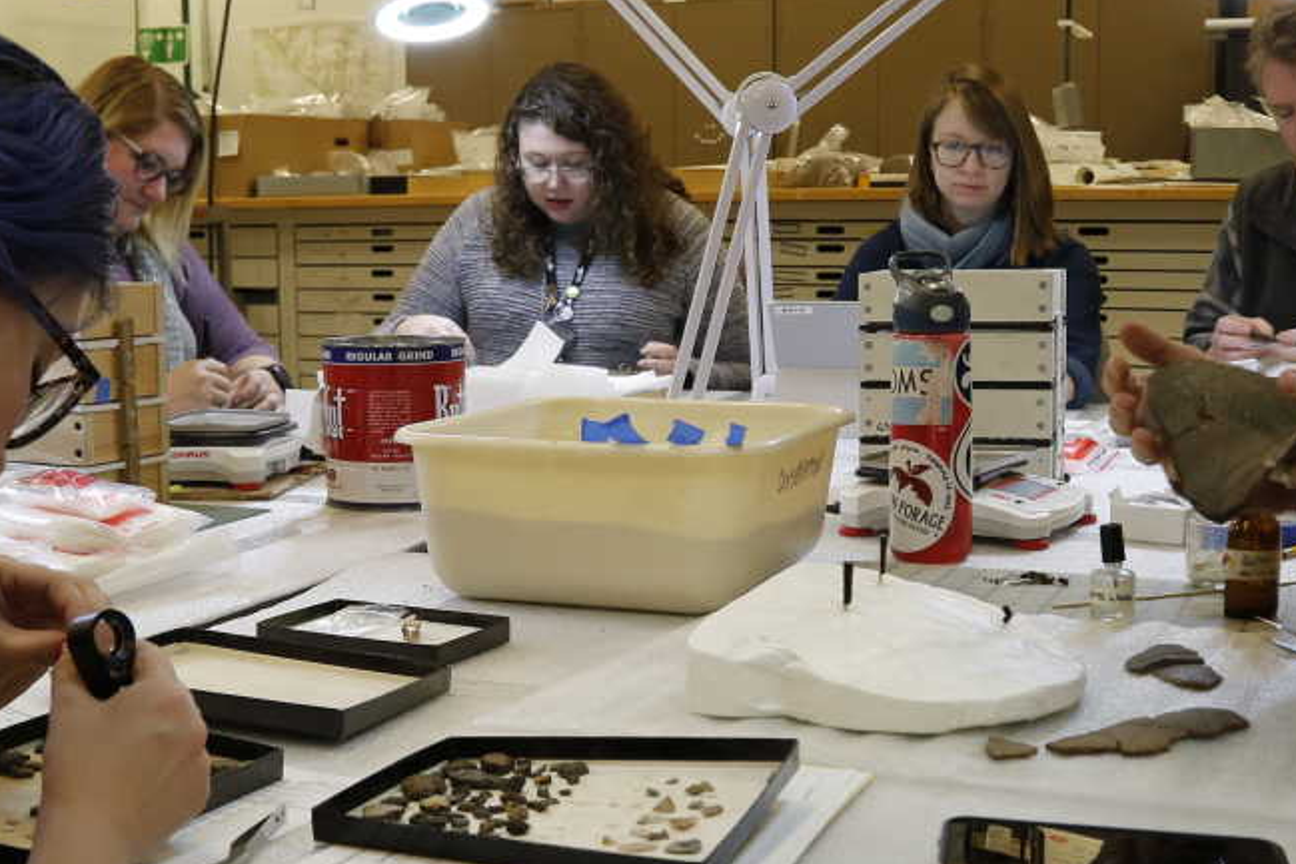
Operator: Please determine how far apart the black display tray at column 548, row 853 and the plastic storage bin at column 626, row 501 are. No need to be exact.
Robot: 2ft
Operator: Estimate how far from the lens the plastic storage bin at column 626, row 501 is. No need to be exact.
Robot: 5ft
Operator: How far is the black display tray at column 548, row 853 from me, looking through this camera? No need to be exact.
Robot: 4ft
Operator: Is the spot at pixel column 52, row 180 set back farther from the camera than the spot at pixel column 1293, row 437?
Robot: no
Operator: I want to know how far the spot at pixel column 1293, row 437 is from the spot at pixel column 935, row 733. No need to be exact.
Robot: 1ft
